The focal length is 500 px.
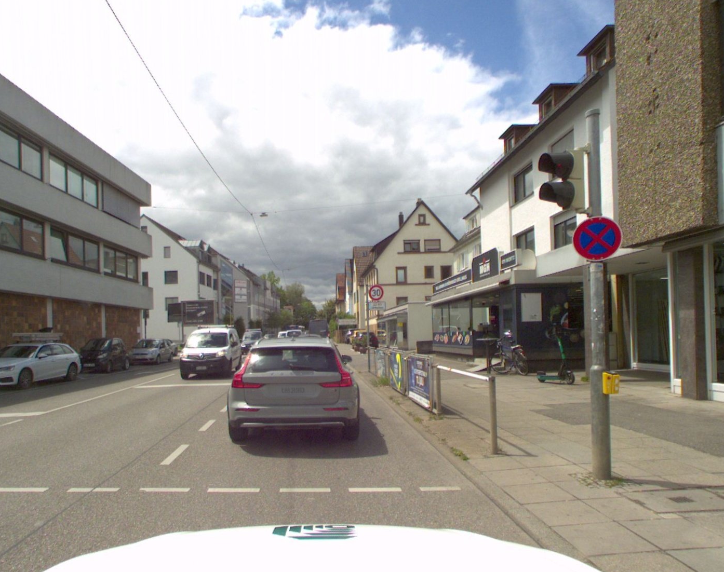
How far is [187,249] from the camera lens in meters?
61.3

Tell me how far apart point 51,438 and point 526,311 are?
13492mm

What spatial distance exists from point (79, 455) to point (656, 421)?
7863 mm

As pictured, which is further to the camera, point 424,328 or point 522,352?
point 424,328

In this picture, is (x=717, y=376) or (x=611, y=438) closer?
(x=611, y=438)

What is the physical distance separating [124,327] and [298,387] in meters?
28.3

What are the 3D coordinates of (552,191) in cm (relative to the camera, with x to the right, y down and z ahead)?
(177, -87, 516)

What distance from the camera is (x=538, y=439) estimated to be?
262 inches

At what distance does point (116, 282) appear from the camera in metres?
28.6

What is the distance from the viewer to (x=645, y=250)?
1160 cm

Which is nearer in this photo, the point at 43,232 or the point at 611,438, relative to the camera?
the point at 611,438

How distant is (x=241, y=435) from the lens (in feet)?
22.1

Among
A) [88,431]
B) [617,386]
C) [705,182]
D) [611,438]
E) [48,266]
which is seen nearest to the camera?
[611,438]

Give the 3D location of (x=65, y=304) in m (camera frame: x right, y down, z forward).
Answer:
(-15.24, 0.95, 24.13)

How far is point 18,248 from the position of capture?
2090 centimetres

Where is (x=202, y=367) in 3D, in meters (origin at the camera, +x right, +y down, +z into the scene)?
(-5.68, 2.84, 16.99)

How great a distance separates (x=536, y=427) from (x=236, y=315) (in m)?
66.8

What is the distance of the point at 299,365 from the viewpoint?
7.95 metres

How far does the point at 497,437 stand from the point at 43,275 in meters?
22.2

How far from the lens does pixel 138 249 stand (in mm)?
32076

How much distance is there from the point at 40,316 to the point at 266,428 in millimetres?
20876

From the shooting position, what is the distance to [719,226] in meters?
8.98

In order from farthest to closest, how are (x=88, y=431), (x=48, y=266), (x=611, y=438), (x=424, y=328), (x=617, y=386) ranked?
(x=424, y=328) > (x=48, y=266) > (x=617, y=386) > (x=88, y=431) > (x=611, y=438)
